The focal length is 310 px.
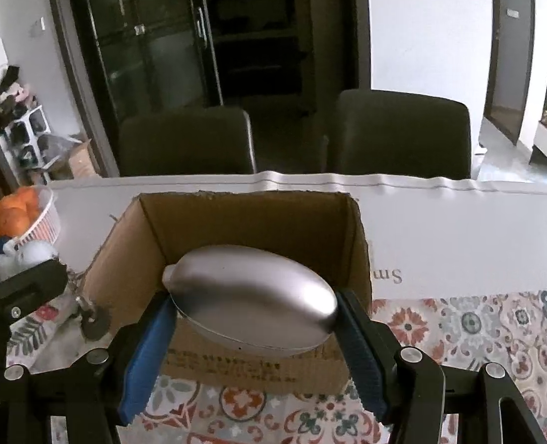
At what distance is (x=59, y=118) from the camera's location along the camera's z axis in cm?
145.9

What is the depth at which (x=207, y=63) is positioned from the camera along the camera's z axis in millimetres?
1314

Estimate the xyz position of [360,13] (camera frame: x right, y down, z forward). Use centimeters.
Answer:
(36.6, -83.6, 99.6)

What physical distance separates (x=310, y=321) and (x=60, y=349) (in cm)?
40.2

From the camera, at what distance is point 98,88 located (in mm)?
1427

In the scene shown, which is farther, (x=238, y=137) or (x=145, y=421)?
(x=238, y=137)

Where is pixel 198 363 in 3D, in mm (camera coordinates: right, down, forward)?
(-65, 126, 247)

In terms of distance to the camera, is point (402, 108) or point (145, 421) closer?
point (145, 421)

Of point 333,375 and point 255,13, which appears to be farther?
point 255,13

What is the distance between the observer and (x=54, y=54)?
1192 millimetres

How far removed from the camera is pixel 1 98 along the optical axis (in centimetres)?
116.5

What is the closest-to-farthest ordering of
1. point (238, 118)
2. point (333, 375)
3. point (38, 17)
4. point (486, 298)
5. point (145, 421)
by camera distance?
point (333, 375) → point (145, 421) → point (486, 298) → point (238, 118) → point (38, 17)

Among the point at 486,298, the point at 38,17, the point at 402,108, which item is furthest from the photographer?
the point at 38,17

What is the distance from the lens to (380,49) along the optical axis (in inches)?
42.67

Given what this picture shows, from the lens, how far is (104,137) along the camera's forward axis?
5.276ft

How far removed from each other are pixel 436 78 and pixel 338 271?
1231 millimetres

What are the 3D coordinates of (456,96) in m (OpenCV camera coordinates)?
(0.863, -0.573, 1.158)

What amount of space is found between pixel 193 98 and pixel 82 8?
86.5 cm

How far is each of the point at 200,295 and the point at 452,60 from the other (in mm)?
1458

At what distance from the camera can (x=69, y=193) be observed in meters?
0.641

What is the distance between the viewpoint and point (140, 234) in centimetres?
31.6

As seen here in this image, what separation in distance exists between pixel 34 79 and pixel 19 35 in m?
0.320

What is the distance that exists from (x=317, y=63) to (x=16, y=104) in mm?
1731
